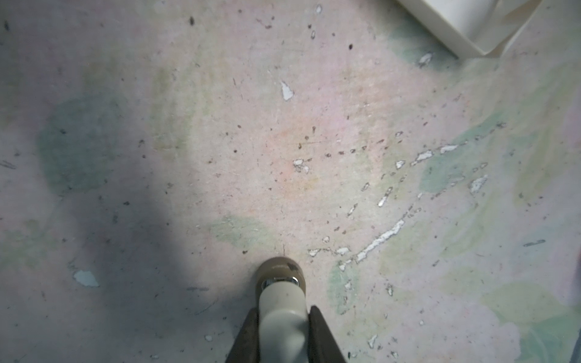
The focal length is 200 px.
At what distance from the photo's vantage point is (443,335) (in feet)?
0.439

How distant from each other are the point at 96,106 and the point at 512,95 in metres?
0.188

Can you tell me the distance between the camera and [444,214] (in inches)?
4.50

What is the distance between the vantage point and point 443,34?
91 millimetres

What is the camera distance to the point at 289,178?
10.1 cm

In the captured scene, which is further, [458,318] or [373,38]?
[458,318]

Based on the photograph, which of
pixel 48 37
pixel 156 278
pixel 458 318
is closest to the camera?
pixel 48 37

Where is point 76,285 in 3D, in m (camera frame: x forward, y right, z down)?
(0.102, -0.115, 0.052)

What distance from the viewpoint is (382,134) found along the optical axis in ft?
0.333

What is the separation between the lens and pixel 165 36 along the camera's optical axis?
85mm

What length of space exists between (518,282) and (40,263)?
0.901ft

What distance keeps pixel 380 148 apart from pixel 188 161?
0.302ft

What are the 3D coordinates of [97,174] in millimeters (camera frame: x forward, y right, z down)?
(92, -90, -3)

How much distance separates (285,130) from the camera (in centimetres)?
9.7

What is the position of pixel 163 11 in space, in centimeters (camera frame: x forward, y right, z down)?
(8.3, -5.0, -6.2)

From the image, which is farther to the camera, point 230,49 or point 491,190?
point 491,190

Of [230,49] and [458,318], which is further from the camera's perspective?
[458,318]

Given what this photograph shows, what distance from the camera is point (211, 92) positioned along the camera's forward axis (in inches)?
3.56

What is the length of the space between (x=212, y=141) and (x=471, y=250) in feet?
0.505

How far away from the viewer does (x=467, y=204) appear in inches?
4.50

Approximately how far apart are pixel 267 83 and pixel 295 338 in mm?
101

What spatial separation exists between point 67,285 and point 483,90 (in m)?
0.228

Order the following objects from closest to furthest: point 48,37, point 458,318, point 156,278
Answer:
point 48,37, point 156,278, point 458,318
